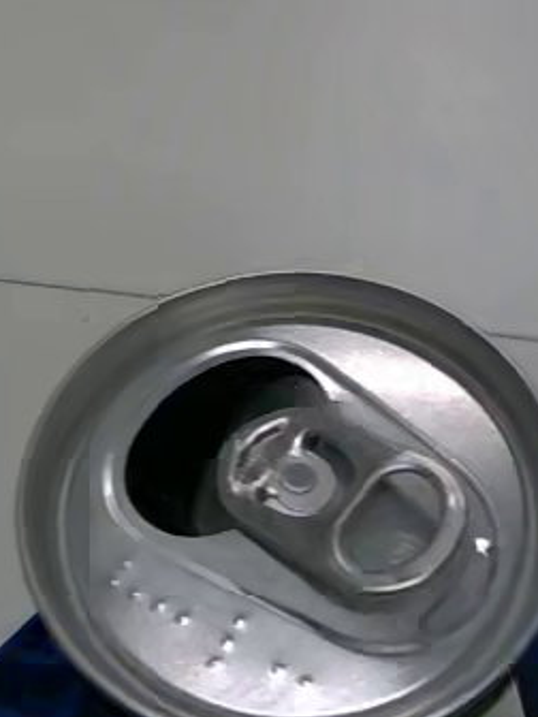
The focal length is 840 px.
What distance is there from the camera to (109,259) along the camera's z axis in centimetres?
24.9

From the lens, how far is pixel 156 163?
0.278m

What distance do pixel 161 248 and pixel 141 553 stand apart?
0.163m

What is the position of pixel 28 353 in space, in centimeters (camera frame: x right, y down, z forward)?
(-6.3, -0.2, 22.7)

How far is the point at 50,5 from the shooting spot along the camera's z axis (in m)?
0.344

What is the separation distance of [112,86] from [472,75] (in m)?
0.134

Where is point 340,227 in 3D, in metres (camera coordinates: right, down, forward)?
(0.022, -0.041, 0.257)

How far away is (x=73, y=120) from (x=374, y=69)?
0.369 ft

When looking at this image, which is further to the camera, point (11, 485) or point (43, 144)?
point (43, 144)

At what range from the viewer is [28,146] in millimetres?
284

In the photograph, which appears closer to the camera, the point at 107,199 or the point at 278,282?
the point at 278,282

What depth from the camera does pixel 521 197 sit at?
0.264 m

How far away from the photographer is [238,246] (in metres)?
0.252

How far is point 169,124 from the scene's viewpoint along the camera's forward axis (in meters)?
0.291

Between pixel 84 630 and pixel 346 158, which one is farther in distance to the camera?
pixel 346 158

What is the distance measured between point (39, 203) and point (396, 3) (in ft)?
0.585

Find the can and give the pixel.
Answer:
(297, 491)

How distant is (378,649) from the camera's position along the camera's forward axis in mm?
91
